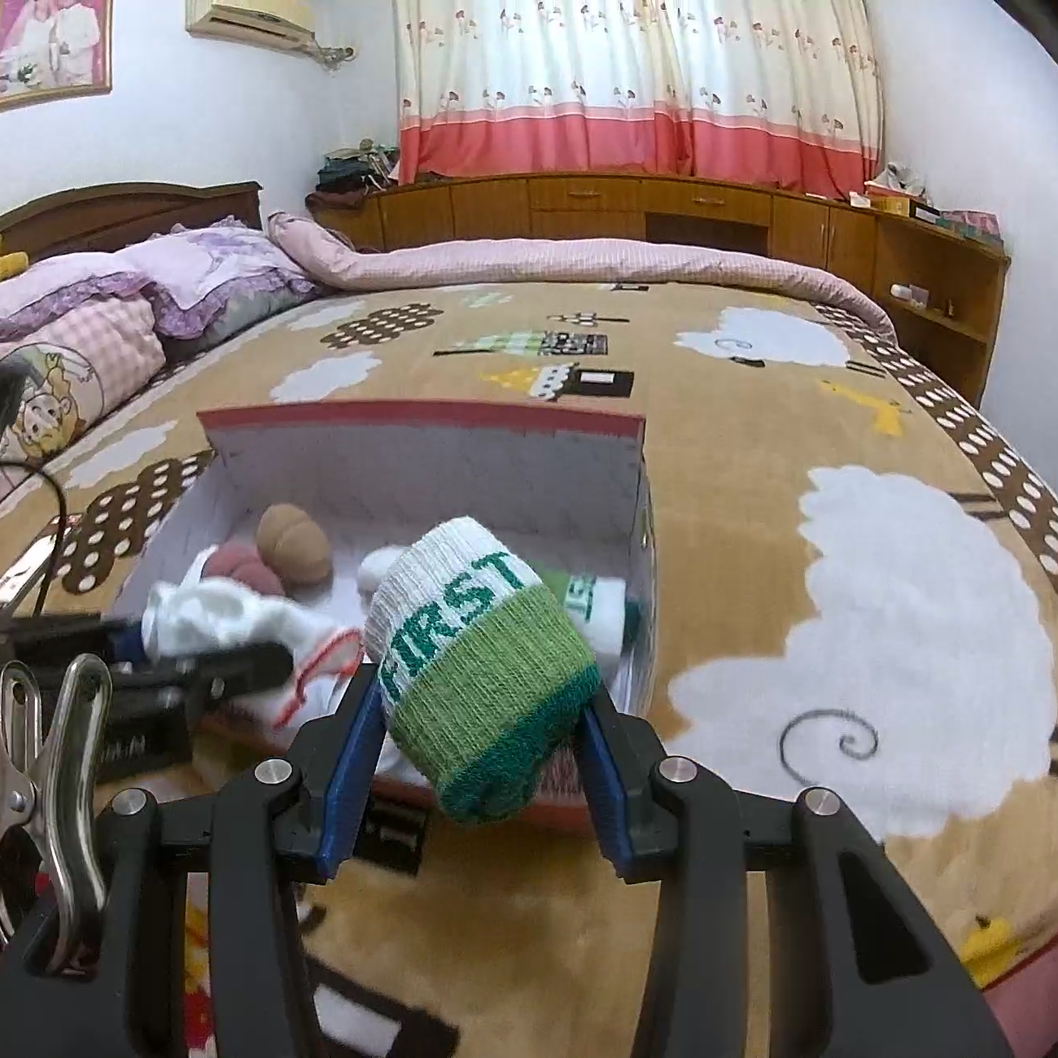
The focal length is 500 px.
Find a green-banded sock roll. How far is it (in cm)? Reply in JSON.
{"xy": [479, 684], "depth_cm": 9.8}
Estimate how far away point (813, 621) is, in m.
0.219
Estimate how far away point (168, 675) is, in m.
0.122
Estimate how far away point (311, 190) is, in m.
2.067
